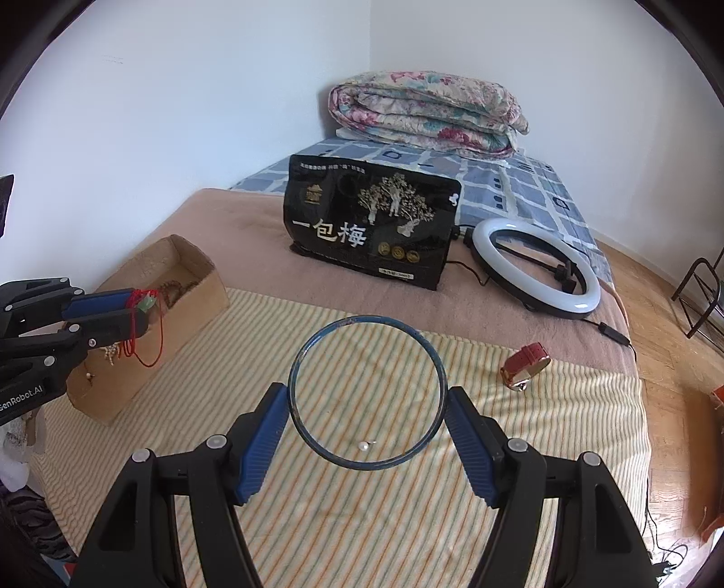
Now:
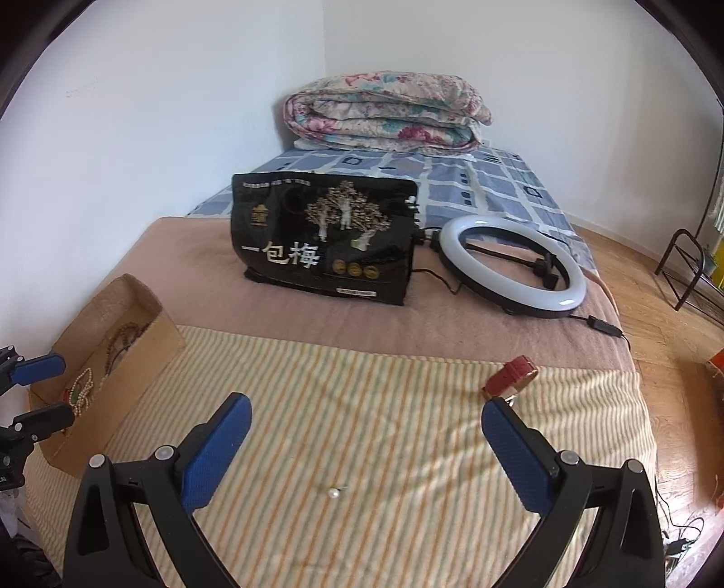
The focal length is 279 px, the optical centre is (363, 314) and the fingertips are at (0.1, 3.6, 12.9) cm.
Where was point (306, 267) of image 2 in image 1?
[353, 245]
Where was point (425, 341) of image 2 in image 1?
[453, 323]
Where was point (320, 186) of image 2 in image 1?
[373, 175]
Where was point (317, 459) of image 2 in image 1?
[350, 415]
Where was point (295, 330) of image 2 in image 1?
[337, 301]
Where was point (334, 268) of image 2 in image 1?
[379, 250]
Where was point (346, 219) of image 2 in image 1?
[395, 207]
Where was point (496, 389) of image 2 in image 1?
[513, 370]
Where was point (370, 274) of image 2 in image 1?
[412, 258]
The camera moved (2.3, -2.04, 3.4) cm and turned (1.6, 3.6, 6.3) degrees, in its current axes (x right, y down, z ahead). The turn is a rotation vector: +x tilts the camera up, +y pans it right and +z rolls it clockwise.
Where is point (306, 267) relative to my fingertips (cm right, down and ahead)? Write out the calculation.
In image 1: (353, 245)
Lens distortion: too large to triangulate
Estimated depth ~ 32.8 cm
Right of the camera ~ -6.9 cm
Down from the camera ~ -5.7 cm
From the fingertips = (right, down, depth) - fingertips = (-6.9, -5.7, 32.8) - (0.1, 3.6, 12.9) = (-7.0, -9.3, 19.9) cm
Is that point where the fingertips would close? no
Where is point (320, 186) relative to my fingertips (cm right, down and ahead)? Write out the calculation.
In image 1: (373, 175)
Lens distortion: too large to triangulate
Estimated depth ~ 27.8 cm
Right of the camera ~ -4.7 cm
Down from the camera ~ -13.9 cm
From the fingertips = (right, down, depth) - fingertips = (-4.7, -13.9, 27.8) - (0.1, 3.6, 12.9) = (-4.8, -17.5, 14.9) cm
Is that point where the fingertips would close? no
